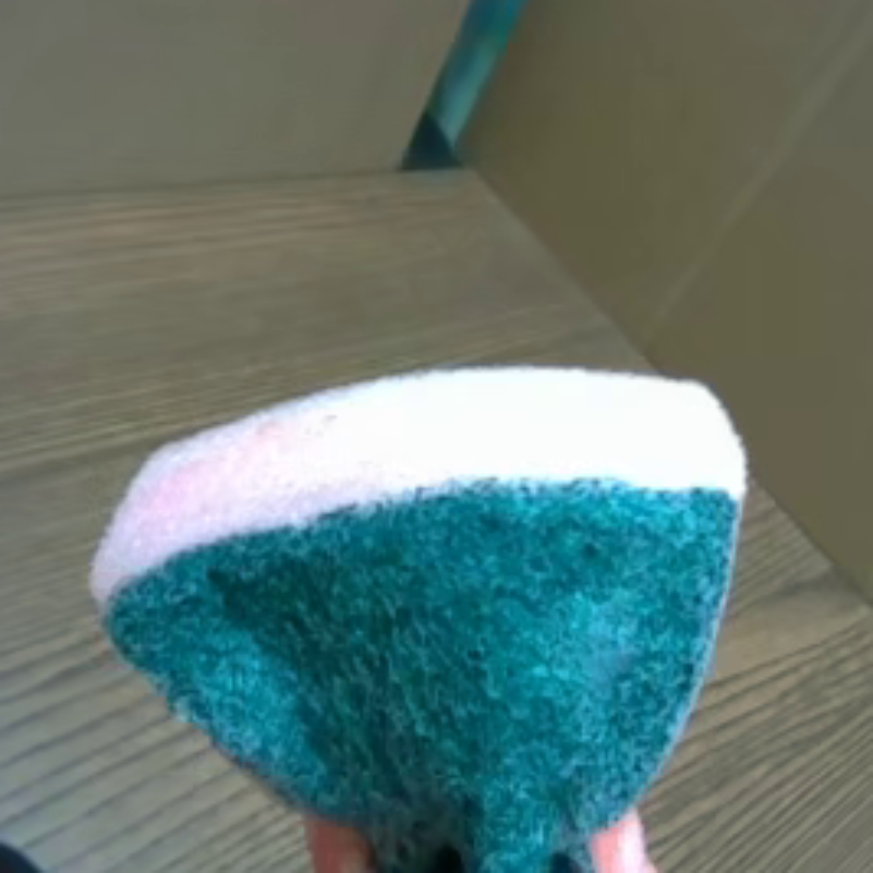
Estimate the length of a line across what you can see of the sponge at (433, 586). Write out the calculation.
Real size ≈ 4.8 cm
Edges: (258, 776), (626, 377)
Apparent size = sqrt((626 - 258)^2 + (776 - 377)^2) = 543 px
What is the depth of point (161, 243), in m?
0.569
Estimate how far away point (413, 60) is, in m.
0.644
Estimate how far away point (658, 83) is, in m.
0.629
